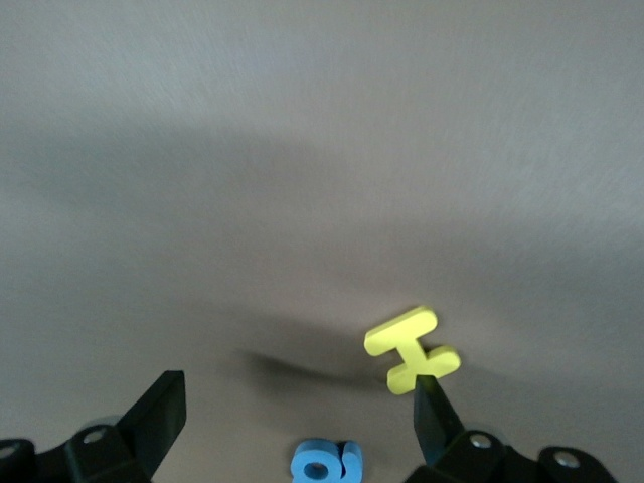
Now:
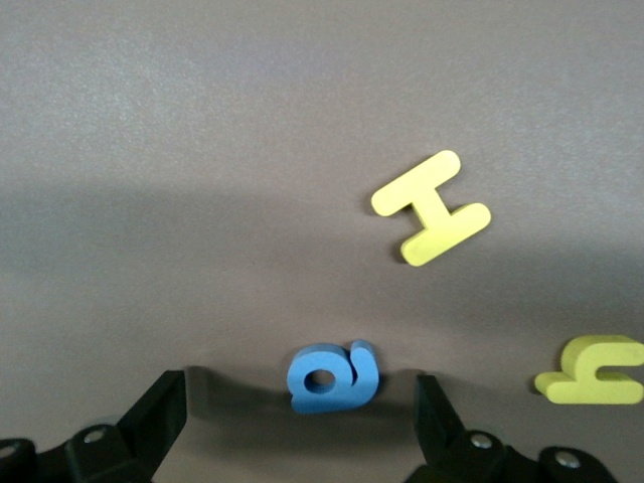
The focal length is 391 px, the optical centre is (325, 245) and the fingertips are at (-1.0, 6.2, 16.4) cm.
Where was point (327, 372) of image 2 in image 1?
[322, 465]
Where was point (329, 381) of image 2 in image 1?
[323, 471]
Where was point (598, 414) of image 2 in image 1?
out of view
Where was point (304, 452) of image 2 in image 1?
out of view
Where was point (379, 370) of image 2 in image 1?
[363, 472]
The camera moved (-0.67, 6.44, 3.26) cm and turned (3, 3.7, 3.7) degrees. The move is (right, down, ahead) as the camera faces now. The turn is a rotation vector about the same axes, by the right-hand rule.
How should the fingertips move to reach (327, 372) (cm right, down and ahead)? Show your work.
In image 1: (322, 465)
Lens distortion: small
Corrected for the turn = (322, 465) rotated by (-3, -3.7, -3.7) degrees = (312, 494)
Parallax in y = 494 − 372 = 122 px
Pixels from centre = 494 − 245 = 249 px
Depth = (focal length × move down − pixels from centre × move ahead) / parallax = (391 × 6.44 − 249 × 3.26) / 122 = (2518.04 − 811.74) / 122 = 1706.3 / 122 = 14.0 cm
Right of the camera = (x − centre x) × depth / focal length = (327 − 325) × 14.0 / 391 = 0.1 cm
Down from the camera = (y − centre y) × depth / focal length = (372 − 245) × 14.0 / 391 = 4.5 cm
Offset = (right, down, depth) − fingertips = (0.1, 4.5, 14.0) − (-1.0, 6.2, 16.4) = (1.1, -1.7, -2.4) cm
Between the fingers? no
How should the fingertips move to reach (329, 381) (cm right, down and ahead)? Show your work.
In image 1: (323, 471)
Lens distortion: small
Corrected for the turn = (323, 471) rotated by (-3, -3.7, -3.7) degrees = (313, 500)
Parallax in y = 500 − 381 = 119 px
Pixels from centre = 500 − 245 = 255 px
Depth = (focal length × move down − pixels from centre × move ahead) / parallax = (391 × 6.44 − 255 × 3.26) / 119 = (2518.04 − 831.3) / 119 = 1686.74 / 119 = 14.2 cm
Right of the camera = (x − centre x) × depth / focal length = (329 − 325) × 14.2 / 391 = 0.1 cm
Down from the camera = (y − centre y) × depth / focal length = (381 − 245) × 14.2 / 391 = 4.9 cm
Offset = (right, down, depth) − fingertips = (0.1, 4.9, 14.2) − (-1.0, 6.2, 16.4) = (1.1, -1.3, -2.2) cm
Between the fingers? maybe
